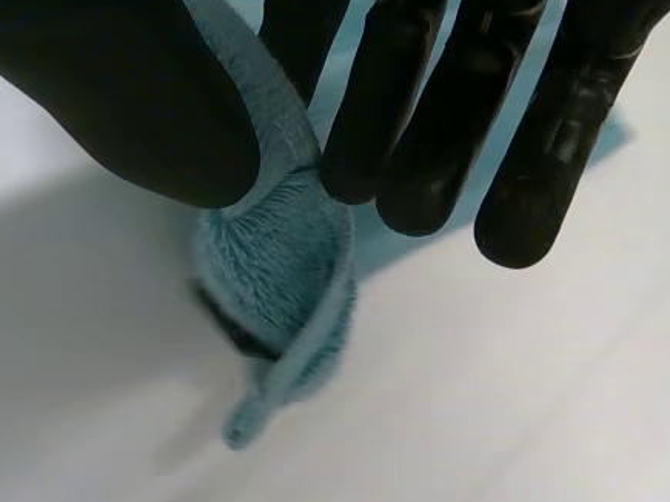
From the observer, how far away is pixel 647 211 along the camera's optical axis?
0.431 m

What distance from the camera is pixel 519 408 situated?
1.031 feet

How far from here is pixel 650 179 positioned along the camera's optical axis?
0.447 metres

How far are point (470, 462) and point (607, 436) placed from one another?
112mm

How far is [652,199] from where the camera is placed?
0.440 m

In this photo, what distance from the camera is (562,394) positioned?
0.336 m

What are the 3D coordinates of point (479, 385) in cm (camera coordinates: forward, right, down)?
(30.1, 7.2, 6.7)

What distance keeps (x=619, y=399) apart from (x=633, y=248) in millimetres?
106

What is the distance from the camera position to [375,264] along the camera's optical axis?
0.926ft

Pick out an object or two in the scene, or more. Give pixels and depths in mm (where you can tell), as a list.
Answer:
- towel (279,256)
- table (535,422): 319 mm

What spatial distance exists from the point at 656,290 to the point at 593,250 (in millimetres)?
69

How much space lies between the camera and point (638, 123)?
1.513ft

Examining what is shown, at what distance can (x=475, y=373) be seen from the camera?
0.302 meters

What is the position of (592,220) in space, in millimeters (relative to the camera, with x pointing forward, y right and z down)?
(389, 164, -19)
